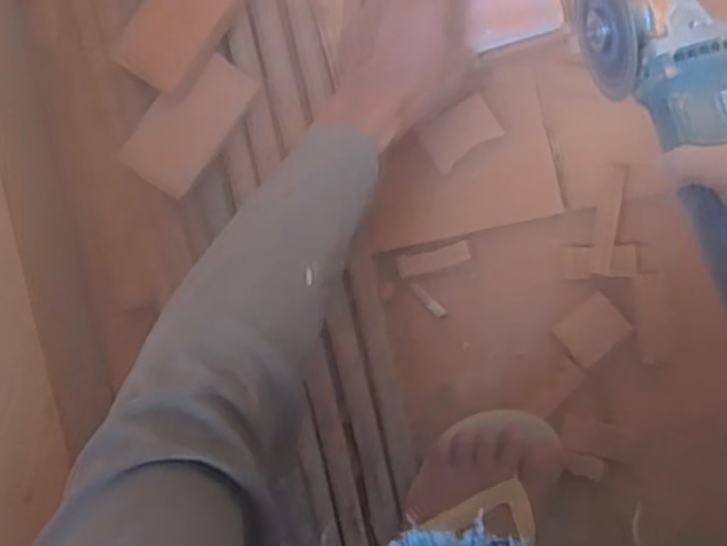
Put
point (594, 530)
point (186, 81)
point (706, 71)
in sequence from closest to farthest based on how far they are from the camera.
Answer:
point (706, 71)
point (186, 81)
point (594, 530)

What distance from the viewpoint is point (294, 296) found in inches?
15.66

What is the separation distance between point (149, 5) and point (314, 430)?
37.2cm

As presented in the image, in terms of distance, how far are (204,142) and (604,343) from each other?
369 millimetres

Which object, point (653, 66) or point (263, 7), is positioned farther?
point (263, 7)

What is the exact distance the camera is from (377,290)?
2.034ft

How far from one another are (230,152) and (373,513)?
1.060 ft

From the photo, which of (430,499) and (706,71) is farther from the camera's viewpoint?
(430,499)

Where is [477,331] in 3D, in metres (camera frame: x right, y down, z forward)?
(0.100, 0.051, 0.644)

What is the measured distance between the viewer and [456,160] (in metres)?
0.62

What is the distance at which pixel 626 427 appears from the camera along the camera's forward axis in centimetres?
64.2

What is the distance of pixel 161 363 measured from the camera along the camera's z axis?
1.173 ft

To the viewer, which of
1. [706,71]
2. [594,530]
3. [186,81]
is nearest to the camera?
[706,71]

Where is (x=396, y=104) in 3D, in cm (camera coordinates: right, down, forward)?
(2.2, -11.2, 48.1)

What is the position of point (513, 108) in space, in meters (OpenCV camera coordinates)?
(0.126, -0.139, 0.611)

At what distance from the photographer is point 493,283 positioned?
0.64m

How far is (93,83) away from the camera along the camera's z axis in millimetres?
611

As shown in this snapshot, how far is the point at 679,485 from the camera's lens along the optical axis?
0.63 meters

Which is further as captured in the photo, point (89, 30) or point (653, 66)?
point (89, 30)

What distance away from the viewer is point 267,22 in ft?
1.97

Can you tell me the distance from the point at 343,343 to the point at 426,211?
5.16 inches

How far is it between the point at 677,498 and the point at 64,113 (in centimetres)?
61.0

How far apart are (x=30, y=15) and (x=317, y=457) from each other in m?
0.44
